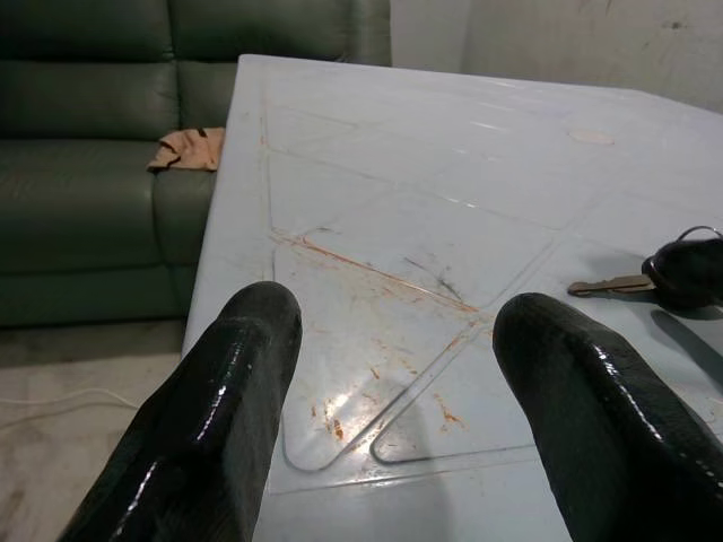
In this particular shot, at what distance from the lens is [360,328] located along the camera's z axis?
201 mm

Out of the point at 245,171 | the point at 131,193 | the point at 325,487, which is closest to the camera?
the point at 325,487

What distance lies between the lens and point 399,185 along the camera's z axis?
1.121 ft

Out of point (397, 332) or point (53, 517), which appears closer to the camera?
point (397, 332)

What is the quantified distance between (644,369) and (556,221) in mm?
266

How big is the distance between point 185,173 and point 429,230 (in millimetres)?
818

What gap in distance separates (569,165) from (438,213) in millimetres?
196

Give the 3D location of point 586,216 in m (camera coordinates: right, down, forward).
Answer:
(0.159, -0.038, 0.329)

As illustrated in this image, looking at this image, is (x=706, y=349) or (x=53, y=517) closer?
(x=706, y=349)

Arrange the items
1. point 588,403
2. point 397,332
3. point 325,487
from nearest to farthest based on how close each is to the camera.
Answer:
point 588,403
point 325,487
point 397,332

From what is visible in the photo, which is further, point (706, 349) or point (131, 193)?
point (131, 193)

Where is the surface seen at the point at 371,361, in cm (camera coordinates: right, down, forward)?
(0.3, 3.7, 18.5)

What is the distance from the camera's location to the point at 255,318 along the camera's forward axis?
8.6 centimetres

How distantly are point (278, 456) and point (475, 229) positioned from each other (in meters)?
0.196

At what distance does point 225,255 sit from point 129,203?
2.600 feet

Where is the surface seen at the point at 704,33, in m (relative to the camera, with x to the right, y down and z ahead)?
(0.638, -0.444, 0.862)

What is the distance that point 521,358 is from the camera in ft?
0.309

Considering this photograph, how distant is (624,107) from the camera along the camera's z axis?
730mm

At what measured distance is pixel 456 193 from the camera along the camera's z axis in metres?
0.342

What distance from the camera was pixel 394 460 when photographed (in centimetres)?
14.9

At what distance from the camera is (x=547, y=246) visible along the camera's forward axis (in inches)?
11.13

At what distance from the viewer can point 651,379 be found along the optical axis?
0.067 meters

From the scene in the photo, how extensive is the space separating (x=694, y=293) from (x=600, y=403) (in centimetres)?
20.6
